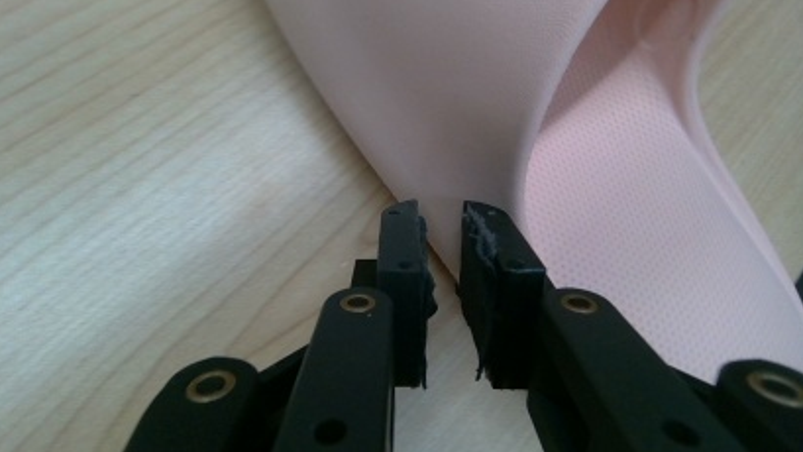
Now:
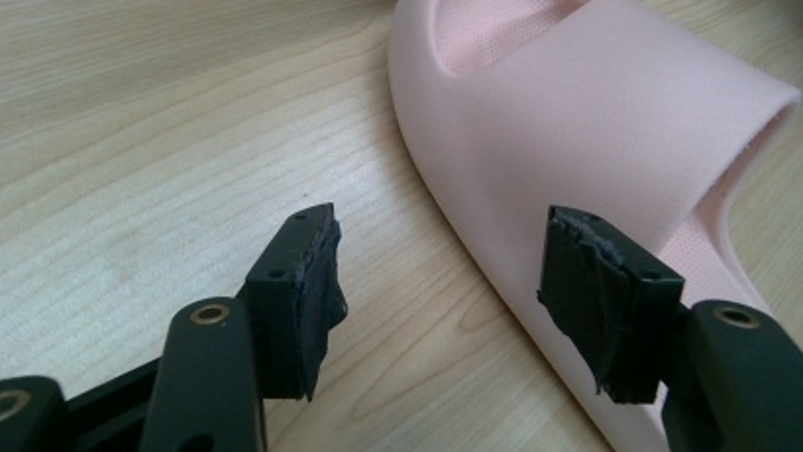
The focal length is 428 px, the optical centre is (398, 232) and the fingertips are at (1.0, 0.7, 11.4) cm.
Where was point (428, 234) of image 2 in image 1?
[312, 130]
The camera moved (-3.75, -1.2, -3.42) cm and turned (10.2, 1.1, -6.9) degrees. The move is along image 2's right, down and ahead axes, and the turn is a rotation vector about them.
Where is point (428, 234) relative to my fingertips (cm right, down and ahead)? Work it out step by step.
Match in image 1: (312, 130)
Lens distortion: small
With the camera's turn undone = (312, 130) rotated by (-10.2, -1.1, 6.9) degrees = (314, 198)
Parallax in x = 314 - 428 = -114 px
Pixels from centre = 314 - 398 = -84 px
Depth = (focal length · move right - pixels from centre · move ahead) / parallax = (428 · (-3.75) - (-84) · (-3.42)) / (-114) = (-1605 - 287.28) / (-114) = -1892.28 / (-114) = 16.6 cm
Right of the camera = (x - centre x) · depth / focal length = (428 - 398) · 16.6 / 428 = 1.2 cm
Down from the camera = (y - centre y) · depth / focal length = (234 - 232) · 16.6 / 428 = 0.1 cm
From the fingertips = (right, down, depth) - fingertips = (1.2, 0.1, 16.6) - (1.0, 0.7, 11.4) = (0.2, -0.6, 5.2) cm
Would closing now pinch that exact spot? no
